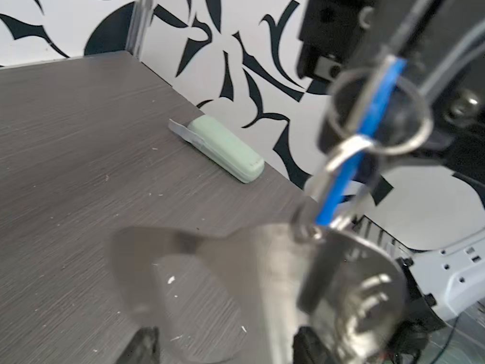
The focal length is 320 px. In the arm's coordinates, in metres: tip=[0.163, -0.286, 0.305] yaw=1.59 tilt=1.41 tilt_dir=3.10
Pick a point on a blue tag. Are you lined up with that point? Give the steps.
Blue tag: pixel (365, 132)
Where the gripper would land, going straight down: (220, 349)
Offset right in the image ≈ 0.001 m
Offset up in the image ≈ 0.006 m
Image right, in the arm's axes = (cos(yaw), sin(yaw)) = (cos(1.59), sin(1.59)) = (-0.019, 1.000)
Image up, in the arm's axes = (-sin(yaw), cos(yaw)) = (-1.000, -0.019)
Move = offset right · image right + offset up · image up = 0.001 · (-0.019, 1.000) + 0.006 · (-1.000, -0.019) = (-0.006, 0.001) m
Goal = tip + move = (0.163, -0.286) + (-0.006, 0.001) = (0.157, -0.285) m
Distance to move = √((-0.006)² + 0.001²) = 0.006 m
Lined up (within 0.02 m)? 0.006 < 0.02, so yes
